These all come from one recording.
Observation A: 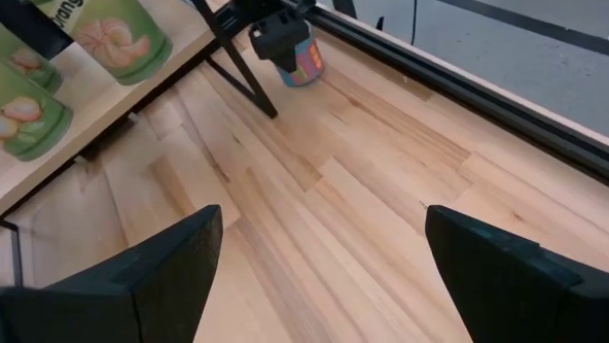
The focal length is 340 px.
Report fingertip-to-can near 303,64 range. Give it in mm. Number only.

339

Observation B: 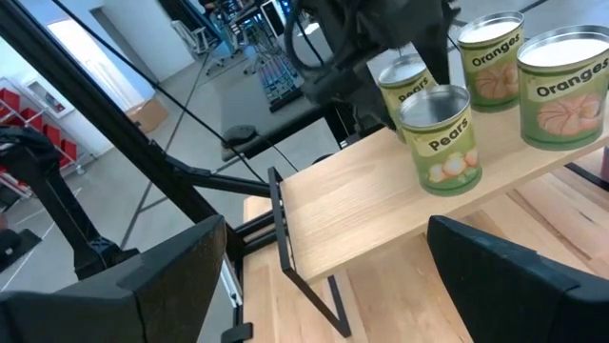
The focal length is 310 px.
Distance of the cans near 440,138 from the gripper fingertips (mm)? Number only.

224

